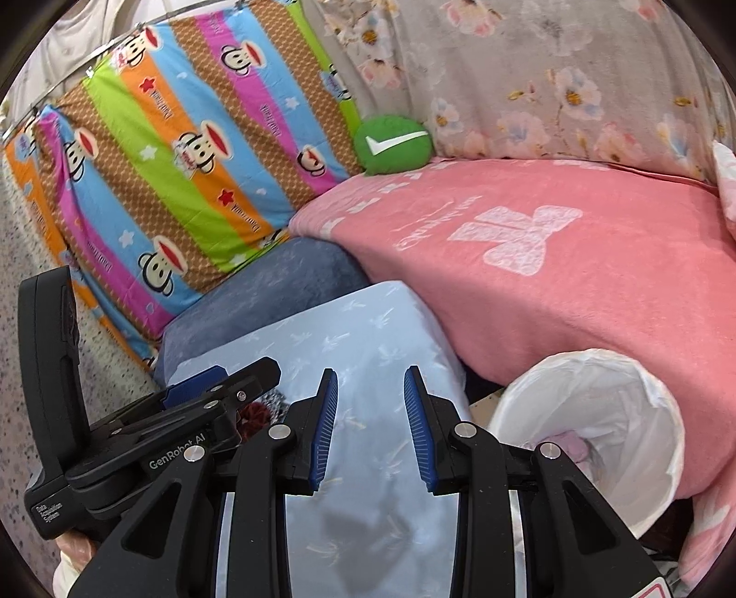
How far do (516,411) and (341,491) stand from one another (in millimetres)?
230

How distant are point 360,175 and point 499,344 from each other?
1.07 meters

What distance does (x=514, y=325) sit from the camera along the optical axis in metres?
0.41

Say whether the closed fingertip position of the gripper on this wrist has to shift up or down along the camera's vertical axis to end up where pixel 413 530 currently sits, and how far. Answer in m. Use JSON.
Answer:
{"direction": "down", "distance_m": 0.188}

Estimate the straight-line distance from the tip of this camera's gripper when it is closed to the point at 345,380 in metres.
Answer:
0.31

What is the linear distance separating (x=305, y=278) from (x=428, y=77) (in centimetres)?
91.2

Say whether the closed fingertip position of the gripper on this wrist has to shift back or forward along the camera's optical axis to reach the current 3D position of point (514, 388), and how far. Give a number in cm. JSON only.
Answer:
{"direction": "forward", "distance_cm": 15.9}

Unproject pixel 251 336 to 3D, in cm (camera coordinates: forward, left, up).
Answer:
(62.8, 27.8, -6.2)

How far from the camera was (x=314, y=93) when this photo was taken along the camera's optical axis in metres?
0.96

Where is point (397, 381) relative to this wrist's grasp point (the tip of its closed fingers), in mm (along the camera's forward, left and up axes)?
(261, -37, -64)

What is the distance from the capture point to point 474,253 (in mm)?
475

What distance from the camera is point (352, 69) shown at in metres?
0.95

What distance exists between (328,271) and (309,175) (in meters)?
0.52

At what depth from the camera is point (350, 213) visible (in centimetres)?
90.5

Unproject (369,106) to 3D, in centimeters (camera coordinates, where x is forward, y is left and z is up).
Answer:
(110.6, 0.3, 96.1)

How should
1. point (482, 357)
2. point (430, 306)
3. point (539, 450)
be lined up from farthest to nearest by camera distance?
point (430, 306) > point (482, 357) > point (539, 450)

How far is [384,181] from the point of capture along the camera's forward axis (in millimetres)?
1070

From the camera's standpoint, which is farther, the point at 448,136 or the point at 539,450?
the point at 448,136

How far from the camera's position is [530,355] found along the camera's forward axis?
402 millimetres

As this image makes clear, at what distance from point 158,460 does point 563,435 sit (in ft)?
1.66

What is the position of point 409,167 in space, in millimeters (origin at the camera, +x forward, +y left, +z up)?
(1143, -172, 626)

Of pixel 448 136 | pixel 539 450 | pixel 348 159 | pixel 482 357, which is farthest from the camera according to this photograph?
pixel 348 159

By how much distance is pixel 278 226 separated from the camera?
1125 millimetres

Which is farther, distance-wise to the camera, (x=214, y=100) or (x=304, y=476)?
(x=214, y=100)

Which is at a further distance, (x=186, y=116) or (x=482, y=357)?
(x=186, y=116)

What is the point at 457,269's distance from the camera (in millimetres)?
476

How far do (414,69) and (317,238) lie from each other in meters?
0.81
